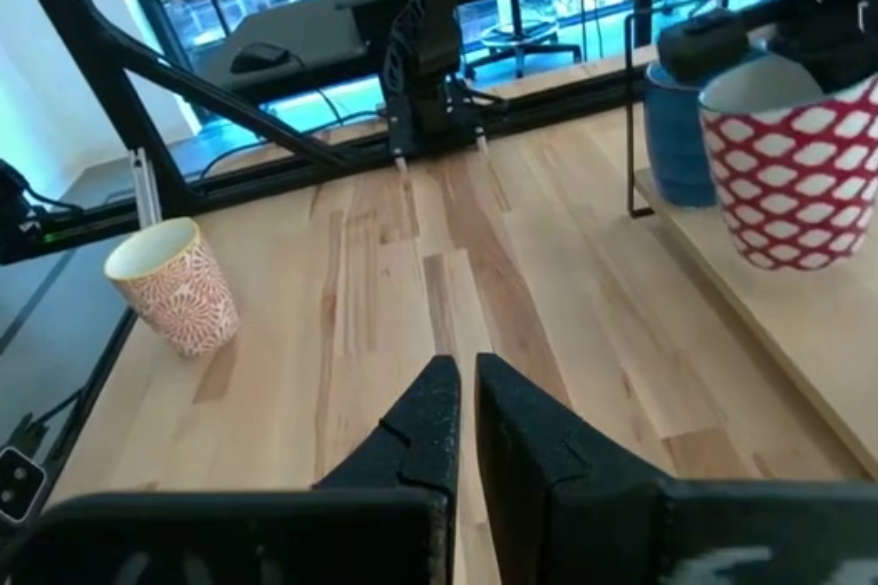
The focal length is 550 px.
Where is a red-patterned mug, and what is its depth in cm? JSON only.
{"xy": [795, 139], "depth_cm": 26.7}
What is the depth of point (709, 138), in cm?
30.4
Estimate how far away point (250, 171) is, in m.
0.767
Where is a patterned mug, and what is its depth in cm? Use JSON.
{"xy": [165, 274], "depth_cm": 44.4}
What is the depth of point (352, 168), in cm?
72.1
